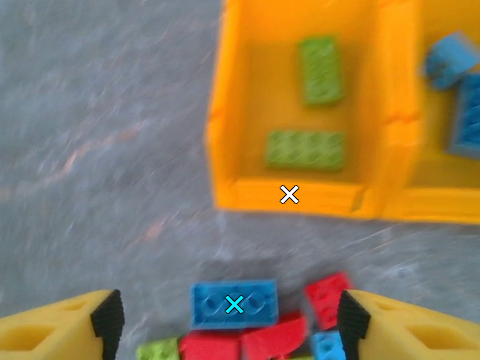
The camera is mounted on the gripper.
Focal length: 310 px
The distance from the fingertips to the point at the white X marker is 143 millimeters.
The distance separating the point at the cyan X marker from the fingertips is 148 millimeters.
